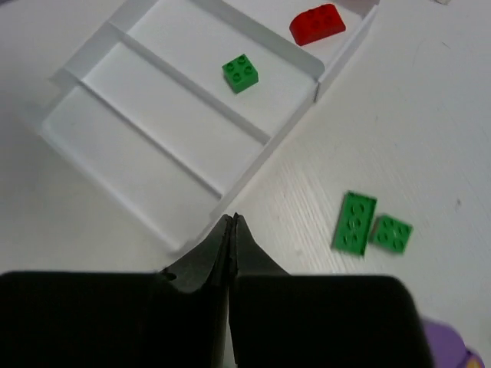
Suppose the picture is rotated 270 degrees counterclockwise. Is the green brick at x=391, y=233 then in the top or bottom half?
bottom
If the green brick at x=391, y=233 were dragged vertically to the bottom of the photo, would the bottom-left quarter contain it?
no
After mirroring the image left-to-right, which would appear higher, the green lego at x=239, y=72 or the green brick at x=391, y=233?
the green lego
